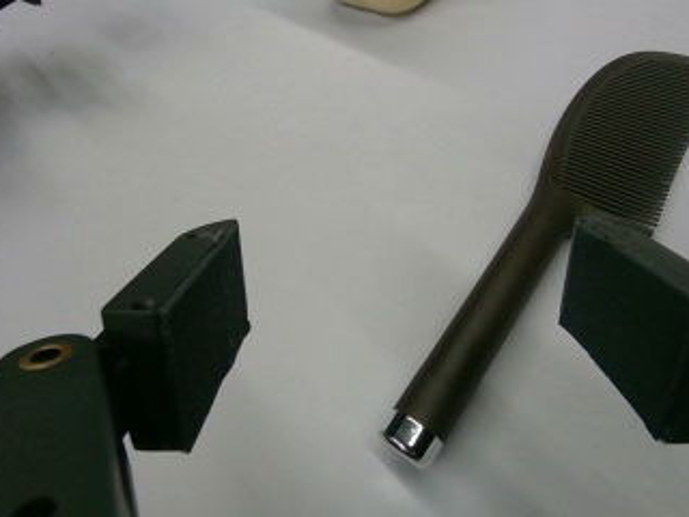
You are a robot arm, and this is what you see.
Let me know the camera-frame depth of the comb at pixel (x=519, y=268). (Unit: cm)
about 16.4 cm

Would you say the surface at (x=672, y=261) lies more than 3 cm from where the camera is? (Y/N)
Y

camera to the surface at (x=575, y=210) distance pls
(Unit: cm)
about 17.2 cm

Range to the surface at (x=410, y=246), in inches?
about 7.8 in

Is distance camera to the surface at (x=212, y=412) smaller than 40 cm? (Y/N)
Y

